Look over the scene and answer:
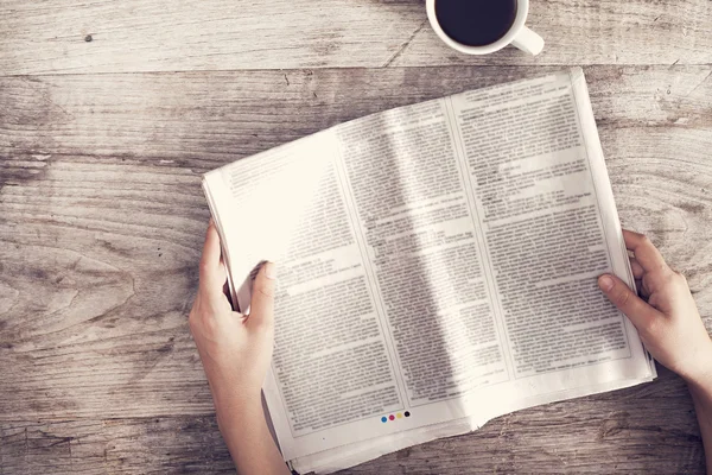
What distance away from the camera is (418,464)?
27.1 inches

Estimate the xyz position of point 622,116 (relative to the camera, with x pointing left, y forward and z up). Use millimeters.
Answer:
(-307, 646, 139)

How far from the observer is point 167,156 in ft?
2.17

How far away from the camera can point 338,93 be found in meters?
0.65

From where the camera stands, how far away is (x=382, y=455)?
0.69 meters

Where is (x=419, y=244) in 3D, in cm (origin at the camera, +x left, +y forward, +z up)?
(-7, 64, -1)

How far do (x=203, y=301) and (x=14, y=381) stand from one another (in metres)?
0.29

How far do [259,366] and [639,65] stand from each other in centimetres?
55

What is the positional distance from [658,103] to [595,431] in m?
0.39

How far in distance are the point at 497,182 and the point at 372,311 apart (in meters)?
0.21

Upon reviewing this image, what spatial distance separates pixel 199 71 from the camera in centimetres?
65

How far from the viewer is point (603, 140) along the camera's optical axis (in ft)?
2.13

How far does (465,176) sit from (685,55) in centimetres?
29

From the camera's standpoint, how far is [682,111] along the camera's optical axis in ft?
2.11

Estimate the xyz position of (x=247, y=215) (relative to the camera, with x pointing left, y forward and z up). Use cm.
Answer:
(12, 63, 2)

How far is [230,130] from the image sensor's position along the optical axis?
0.66m

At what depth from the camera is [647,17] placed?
635 millimetres

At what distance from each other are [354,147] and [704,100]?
0.41 meters
